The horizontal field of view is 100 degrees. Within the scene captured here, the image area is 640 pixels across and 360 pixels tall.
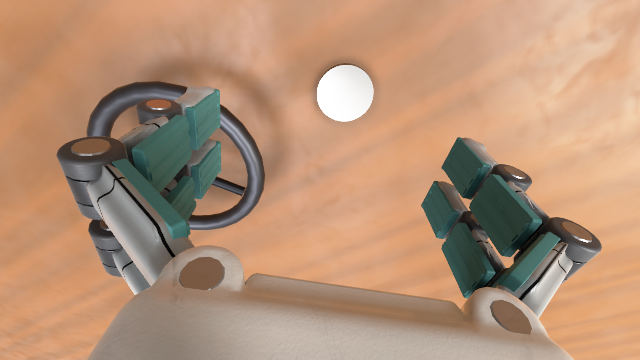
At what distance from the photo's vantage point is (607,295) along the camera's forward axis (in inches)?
14.09

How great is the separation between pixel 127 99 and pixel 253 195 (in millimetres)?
106

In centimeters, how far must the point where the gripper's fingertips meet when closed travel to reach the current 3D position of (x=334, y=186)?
12.4

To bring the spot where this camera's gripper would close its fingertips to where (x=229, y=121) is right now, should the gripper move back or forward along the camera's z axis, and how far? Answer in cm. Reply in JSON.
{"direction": "forward", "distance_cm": 3.8}

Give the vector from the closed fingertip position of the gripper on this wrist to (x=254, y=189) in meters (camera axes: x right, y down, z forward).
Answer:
(-0.059, 0.022, 0.069)

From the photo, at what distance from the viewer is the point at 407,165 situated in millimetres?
254

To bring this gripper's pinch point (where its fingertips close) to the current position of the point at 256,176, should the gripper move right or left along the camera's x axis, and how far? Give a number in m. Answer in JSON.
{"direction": "left", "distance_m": 0.056}

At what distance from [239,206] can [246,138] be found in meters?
0.07

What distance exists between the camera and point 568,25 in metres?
0.19

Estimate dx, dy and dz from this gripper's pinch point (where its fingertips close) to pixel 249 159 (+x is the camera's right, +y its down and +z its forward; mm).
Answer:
(-59, -1, 53)

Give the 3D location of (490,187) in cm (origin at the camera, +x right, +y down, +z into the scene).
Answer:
(6.9, 0.3, 11.0)

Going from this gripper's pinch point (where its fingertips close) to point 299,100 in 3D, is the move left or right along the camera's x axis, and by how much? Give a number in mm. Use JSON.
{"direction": "left", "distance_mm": 24}

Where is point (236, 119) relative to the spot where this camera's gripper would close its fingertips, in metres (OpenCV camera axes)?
(-0.065, -0.028, 0.042)

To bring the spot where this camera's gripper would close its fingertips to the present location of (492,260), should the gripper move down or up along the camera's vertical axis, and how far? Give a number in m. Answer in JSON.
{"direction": "down", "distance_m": 0.048}

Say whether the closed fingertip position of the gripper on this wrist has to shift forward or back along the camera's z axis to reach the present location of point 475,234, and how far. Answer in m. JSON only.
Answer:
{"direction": "back", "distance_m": 0.026}

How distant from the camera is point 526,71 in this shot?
0.668 feet

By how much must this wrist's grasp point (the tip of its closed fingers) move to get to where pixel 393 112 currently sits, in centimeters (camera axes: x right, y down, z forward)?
(5.4, -4.2, 7.7)

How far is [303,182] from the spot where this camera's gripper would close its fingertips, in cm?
12.4

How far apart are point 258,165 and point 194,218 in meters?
0.09

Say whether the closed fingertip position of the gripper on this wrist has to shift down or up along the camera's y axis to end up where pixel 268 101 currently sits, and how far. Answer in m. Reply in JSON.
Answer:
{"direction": "up", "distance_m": 0.050}
